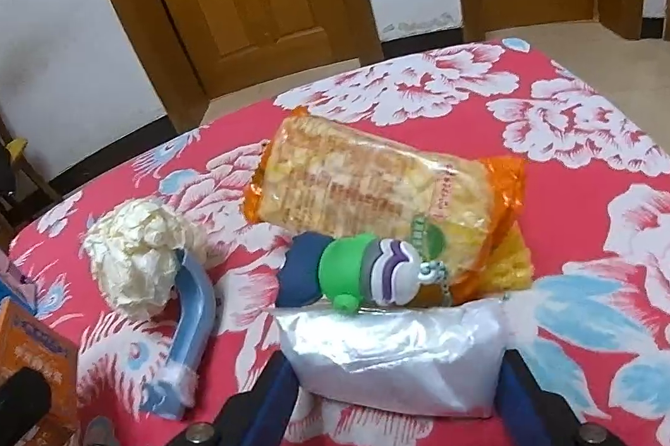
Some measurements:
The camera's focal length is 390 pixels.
Which object has the greater depth, the white tissue at pixel (131,246) or the silvery plastic bag at pixel (436,360)? Answer: Probably the white tissue.
